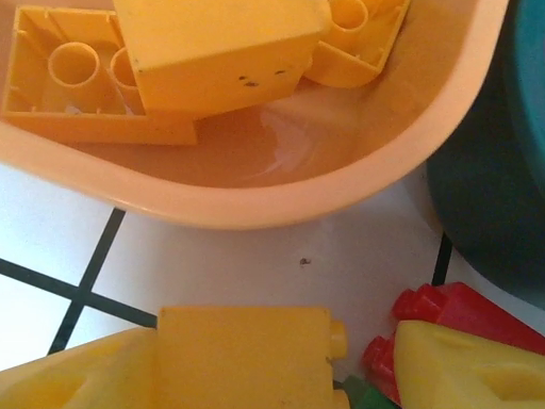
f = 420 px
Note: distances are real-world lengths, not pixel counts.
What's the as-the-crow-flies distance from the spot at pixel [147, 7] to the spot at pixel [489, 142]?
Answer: 75 mm
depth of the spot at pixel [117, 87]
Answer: 111 mm
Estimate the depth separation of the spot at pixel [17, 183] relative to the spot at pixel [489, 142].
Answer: 34 mm
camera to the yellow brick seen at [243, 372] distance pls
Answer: 91 mm
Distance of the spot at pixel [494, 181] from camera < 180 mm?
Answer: yes
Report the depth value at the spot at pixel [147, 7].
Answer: 77 mm
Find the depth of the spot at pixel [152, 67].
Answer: 76 mm
